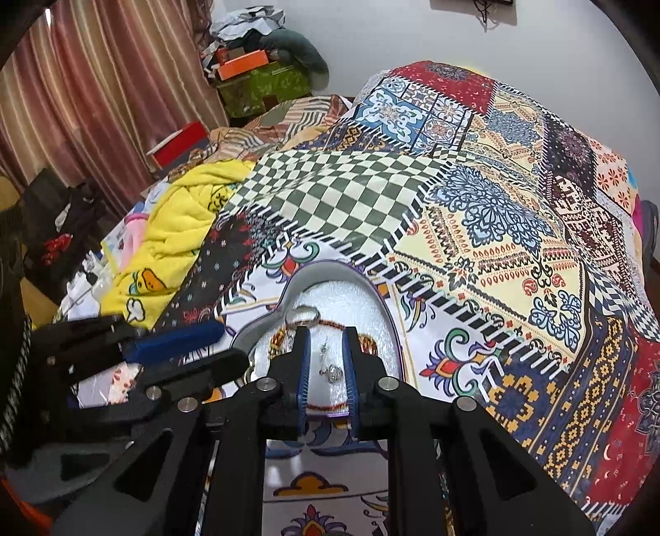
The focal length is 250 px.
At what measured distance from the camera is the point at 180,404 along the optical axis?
63mm

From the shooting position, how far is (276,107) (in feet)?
3.055

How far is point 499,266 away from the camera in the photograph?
0.488ft

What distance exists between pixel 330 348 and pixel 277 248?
0.104 meters

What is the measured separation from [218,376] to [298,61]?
1.671 metres

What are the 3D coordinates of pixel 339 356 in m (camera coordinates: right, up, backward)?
(0.010, -0.047, -0.137)

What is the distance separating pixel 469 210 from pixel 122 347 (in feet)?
0.832

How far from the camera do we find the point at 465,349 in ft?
0.470

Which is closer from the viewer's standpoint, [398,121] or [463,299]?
[463,299]

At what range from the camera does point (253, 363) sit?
0.143 m

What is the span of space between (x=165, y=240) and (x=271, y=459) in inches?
15.33

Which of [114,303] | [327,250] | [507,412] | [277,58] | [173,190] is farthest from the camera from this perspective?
[277,58]

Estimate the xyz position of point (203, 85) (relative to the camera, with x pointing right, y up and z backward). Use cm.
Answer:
(-76.7, 121.3, -118.1)

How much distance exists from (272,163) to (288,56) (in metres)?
1.322

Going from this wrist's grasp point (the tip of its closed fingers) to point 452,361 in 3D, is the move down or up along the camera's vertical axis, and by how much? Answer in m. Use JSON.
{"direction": "down", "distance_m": 0.022}

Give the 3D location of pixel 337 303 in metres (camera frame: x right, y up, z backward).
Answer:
(0.010, -0.019, -0.156)

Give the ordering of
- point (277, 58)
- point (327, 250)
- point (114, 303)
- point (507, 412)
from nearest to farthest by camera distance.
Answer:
point (507, 412) < point (327, 250) < point (114, 303) < point (277, 58)

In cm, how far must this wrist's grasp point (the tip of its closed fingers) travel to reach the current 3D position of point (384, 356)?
3.5

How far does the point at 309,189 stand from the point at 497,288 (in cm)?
17.6

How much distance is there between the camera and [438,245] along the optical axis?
17.6 cm

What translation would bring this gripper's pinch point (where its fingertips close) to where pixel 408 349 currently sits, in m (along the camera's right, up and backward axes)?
(0.055, -0.013, -0.025)

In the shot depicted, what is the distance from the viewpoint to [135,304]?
34.0 centimetres

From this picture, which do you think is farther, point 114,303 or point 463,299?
point 114,303

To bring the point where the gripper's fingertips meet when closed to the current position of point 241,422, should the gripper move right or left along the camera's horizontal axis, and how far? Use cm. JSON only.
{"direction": "left", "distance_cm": 2.3}

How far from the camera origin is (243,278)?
206 millimetres

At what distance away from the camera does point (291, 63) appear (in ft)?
3.677

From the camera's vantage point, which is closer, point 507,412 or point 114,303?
point 507,412
